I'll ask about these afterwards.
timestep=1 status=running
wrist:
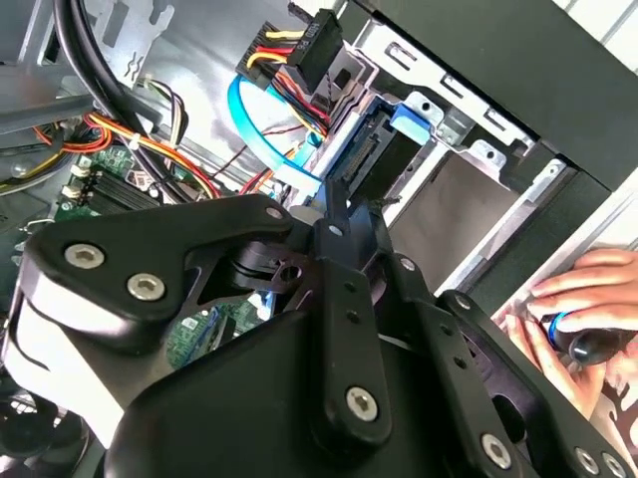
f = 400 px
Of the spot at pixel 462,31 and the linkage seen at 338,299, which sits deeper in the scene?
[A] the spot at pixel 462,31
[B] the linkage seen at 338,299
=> [A] the spot at pixel 462,31
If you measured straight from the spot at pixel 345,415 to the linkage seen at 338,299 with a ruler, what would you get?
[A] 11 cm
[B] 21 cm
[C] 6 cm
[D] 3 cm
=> [D] 3 cm
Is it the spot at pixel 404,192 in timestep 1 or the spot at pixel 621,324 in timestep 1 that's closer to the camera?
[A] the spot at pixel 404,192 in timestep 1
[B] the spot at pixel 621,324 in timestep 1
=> [A] the spot at pixel 404,192 in timestep 1
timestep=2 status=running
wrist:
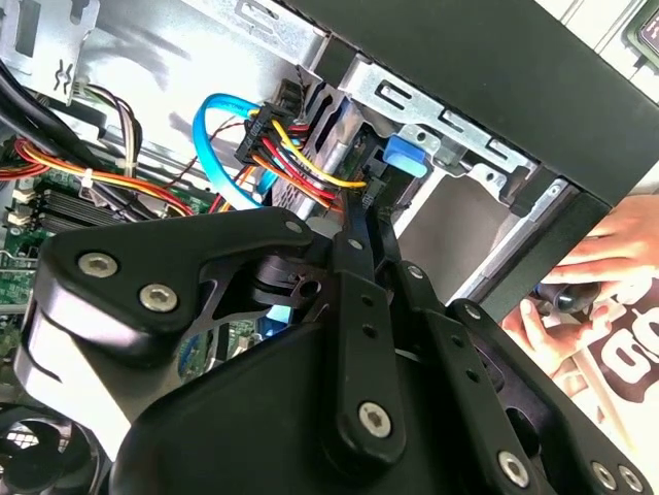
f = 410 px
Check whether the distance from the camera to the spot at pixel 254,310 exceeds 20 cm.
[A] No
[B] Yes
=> [A] No
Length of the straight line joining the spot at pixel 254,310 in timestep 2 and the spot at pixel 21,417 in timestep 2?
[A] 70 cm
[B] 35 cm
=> [B] 35 cm
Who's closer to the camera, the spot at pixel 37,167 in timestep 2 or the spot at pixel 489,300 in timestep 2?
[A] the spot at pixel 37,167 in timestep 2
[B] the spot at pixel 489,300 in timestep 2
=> [B] the spot at pixel 489,300 in timestep 2
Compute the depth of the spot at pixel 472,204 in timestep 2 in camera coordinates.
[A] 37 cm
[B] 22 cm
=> [B] 22 cm
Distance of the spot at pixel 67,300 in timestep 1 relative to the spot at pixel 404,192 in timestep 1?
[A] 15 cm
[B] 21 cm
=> [A] 15 cm
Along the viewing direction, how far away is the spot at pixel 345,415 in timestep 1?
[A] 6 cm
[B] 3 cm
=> [A] 6 cm
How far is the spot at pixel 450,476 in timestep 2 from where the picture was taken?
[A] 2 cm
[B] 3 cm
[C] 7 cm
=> [C] 7 cm
